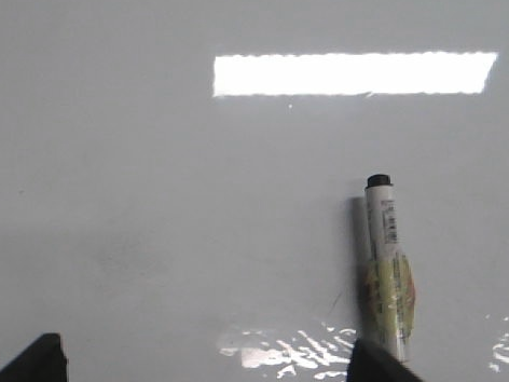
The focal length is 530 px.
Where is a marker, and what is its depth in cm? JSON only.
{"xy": [390, 282], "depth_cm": 29.8}
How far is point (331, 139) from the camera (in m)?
0.338
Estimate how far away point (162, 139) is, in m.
0.327
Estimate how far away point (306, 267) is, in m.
0.324
